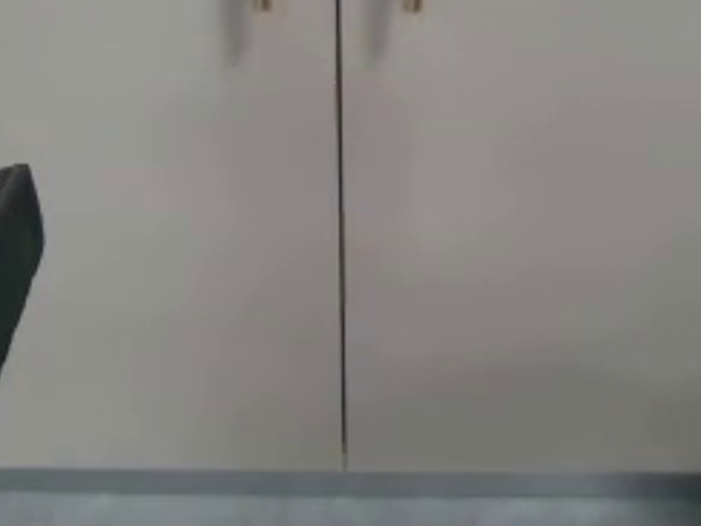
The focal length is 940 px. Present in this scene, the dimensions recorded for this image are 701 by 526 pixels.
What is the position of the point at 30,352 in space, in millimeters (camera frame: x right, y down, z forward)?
(-248, 69, 711)

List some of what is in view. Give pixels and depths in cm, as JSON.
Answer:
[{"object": "double cabinet doors", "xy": [616, 24], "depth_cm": 53.8}]

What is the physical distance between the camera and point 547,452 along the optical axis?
0.81 metres

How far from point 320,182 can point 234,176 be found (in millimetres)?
56

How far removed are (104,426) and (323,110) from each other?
0.36 metres

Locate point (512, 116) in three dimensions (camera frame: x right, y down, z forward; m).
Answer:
(0.099, -0.090, 0.579)

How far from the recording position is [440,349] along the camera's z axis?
71.8 centimetres

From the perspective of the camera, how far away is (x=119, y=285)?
672mm

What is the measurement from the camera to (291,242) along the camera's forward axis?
0.65 meters

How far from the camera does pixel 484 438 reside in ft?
2.60

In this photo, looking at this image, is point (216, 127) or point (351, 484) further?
point (351, 484)

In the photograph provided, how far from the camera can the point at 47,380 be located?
739mm

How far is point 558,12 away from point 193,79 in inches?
8.56

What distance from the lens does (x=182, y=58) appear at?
55.1 cm

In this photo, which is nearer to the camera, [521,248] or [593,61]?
[593,61]

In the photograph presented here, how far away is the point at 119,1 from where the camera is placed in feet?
1.73

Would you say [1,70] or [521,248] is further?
[521,248]

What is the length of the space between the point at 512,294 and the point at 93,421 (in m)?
0.36
